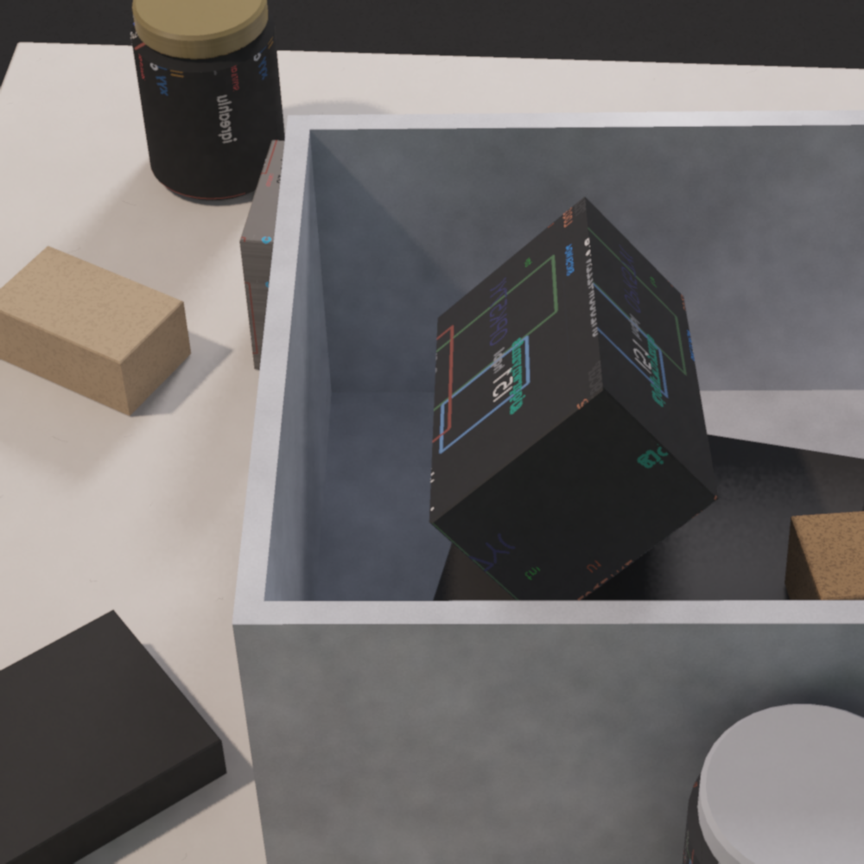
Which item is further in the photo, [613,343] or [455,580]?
[455,580]

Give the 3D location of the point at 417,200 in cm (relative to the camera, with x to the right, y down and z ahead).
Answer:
(-0.7, -10.8, 101.0)

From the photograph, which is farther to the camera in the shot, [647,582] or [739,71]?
[739,71]

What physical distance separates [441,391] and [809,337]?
9.88 inches

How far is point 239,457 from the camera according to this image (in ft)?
3.52

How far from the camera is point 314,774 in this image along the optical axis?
33.21 inches

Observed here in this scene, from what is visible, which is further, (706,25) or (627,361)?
(706,25)

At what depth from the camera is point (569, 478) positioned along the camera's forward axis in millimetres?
805

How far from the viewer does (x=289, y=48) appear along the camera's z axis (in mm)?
2609

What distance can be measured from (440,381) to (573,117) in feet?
0.51

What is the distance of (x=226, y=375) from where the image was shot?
43.93 inches

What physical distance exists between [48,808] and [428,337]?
30.9 centimetres

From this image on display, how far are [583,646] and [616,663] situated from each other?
1.5cm

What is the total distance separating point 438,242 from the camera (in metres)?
1.03

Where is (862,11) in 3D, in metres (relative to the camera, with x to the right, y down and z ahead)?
(0.524, -0.511, 2.632)

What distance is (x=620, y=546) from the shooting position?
32.27 inches

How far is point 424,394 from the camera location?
1.10 m
